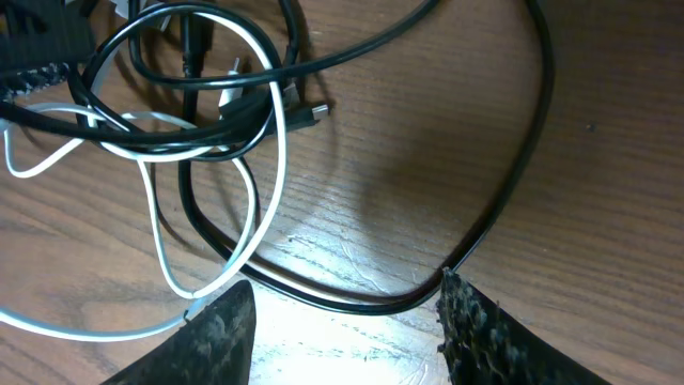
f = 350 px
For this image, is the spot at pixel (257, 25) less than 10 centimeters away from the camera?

no

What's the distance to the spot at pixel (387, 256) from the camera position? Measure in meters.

0.151 meters

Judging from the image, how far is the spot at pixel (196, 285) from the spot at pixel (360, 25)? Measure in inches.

5.7 inches

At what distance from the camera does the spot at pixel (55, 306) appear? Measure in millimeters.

188 millimeters

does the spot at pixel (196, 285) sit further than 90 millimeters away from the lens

yes

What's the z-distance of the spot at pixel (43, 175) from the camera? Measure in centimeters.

18.6 centimeters

